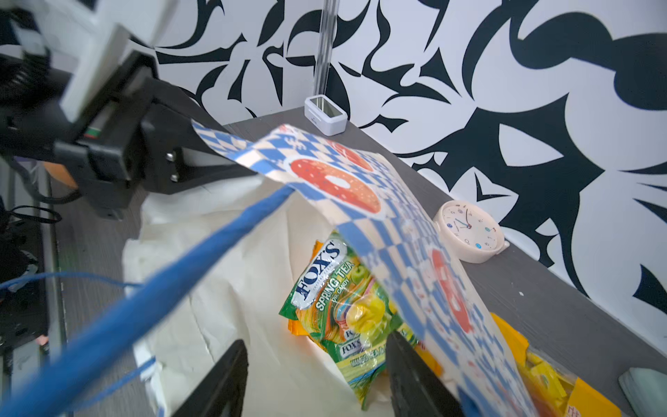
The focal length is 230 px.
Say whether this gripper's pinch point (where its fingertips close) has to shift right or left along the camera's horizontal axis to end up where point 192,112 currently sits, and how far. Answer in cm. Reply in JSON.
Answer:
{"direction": "left", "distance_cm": 8.9}

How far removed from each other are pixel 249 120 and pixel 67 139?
582 millimetres

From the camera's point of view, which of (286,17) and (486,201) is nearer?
(486,201)

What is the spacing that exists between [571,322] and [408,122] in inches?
19.68

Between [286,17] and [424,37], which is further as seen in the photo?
[286,17]

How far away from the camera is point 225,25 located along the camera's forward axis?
56.2cm

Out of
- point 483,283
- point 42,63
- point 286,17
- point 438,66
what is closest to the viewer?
point 42,63

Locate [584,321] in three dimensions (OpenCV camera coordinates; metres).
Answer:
(0.455, 0.178, 0.398)

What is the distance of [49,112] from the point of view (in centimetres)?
13.5

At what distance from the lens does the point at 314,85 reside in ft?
2.690

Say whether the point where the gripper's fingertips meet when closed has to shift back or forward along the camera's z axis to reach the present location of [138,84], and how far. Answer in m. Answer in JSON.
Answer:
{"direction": "forward", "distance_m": 0.070}

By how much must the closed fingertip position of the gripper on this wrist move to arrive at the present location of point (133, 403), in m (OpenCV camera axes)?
(-0.201, 0.147, 0.159)

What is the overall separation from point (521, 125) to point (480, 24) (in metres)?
0.201

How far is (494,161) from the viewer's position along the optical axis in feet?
1.666

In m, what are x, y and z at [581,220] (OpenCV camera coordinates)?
(0.487, 0.018, 0.433)

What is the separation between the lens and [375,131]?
2.372ft

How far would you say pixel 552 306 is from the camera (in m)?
0.409

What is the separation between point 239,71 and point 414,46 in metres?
0.457

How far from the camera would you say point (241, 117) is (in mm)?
734

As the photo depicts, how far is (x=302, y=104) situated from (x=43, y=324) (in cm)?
78.9

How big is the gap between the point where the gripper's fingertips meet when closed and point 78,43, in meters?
0.173

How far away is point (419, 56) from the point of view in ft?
1.821

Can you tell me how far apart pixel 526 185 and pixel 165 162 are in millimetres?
621

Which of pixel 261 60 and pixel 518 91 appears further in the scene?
pixel 261 60

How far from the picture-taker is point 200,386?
66 millimetres

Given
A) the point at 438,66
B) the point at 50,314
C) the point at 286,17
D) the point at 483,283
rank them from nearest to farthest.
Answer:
the point at 50,314
the point at 483,283
the point at 438,66
the point at 286,17

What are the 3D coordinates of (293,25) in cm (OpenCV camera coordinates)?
(-7.2, -49.1, 66.0)
